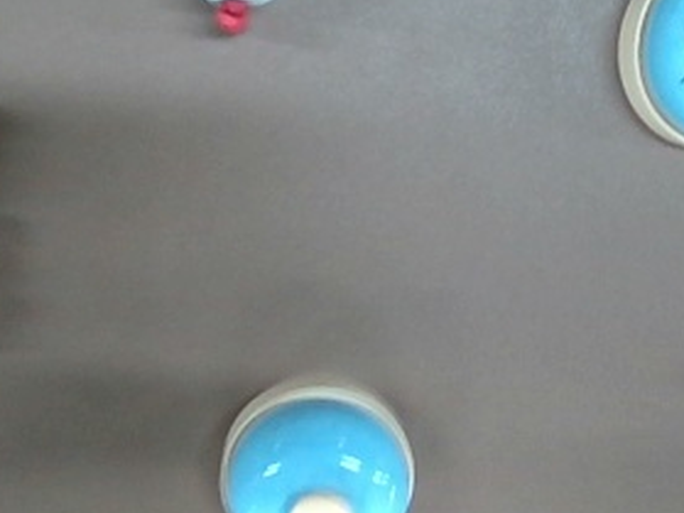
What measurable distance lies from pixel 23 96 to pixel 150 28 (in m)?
0.044

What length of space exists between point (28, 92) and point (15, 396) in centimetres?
9.8

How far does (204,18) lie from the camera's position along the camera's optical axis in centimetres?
28.9

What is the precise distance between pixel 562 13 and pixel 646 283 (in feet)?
0.297

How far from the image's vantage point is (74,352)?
12.07 inches

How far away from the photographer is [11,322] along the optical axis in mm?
303

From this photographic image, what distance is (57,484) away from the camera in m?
0.315

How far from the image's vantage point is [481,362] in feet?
1.037

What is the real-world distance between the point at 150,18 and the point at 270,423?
5.05 inches

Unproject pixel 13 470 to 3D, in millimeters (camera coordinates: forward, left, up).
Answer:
(313, 111, -72)

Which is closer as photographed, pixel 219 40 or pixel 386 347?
pixel 219 40

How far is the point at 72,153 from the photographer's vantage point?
11.58 inches

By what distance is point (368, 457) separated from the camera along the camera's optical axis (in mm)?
292

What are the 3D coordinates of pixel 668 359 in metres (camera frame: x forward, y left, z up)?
(0.320, -0.110, -0.035)

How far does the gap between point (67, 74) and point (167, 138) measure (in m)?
0.035

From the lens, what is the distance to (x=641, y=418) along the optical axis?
32.4 cm

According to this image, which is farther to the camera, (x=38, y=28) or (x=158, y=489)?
(x=158, y=489)

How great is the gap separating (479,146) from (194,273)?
0.098 m

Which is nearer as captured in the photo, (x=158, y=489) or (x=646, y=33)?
(x=646, y=33)

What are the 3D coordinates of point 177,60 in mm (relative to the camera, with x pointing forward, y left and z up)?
(291, 50, 59)

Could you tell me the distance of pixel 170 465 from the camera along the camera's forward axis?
317 mm
